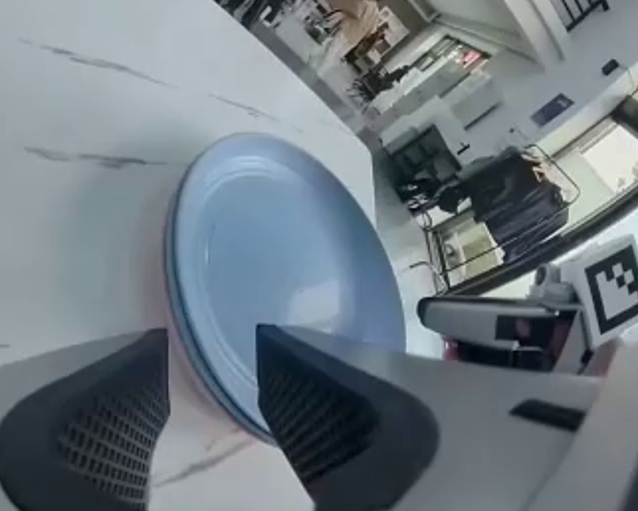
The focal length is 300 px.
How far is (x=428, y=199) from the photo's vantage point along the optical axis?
3.563 m

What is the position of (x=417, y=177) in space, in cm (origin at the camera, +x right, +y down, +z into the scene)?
(126.7, -93.6, 386.8)

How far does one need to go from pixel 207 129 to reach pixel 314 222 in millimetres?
149

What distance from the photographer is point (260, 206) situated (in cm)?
23.7

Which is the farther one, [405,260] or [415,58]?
[415,58]

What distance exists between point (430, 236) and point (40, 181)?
401.8 centimetres

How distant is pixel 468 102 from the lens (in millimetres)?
3795

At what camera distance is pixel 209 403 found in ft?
0.600

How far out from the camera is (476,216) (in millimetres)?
2715

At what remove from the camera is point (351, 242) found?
29.3cm

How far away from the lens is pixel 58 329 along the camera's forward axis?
122 millimetres

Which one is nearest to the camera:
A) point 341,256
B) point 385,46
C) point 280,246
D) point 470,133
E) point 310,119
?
point 280,246

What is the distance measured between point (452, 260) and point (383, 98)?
314.1 centimetres

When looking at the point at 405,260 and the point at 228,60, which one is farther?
the point at 405,260

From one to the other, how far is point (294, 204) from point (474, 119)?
4.613 m

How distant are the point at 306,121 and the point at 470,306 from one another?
1.234 feet

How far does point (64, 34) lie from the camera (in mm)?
162

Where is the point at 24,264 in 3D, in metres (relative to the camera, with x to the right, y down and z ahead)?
(-0.154, 0.014, 0.113)

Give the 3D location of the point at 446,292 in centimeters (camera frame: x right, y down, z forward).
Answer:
(126.7, 38.2, 315.4)

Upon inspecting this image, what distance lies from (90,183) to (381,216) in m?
2.905

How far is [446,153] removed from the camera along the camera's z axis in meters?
3.636

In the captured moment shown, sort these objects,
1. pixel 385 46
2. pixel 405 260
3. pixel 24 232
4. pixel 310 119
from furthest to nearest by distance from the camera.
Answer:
pixel 385 46 > pixel 405 260 > pixel 310 119 > pixel 24 232

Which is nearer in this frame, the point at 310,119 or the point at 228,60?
the point at 228,60
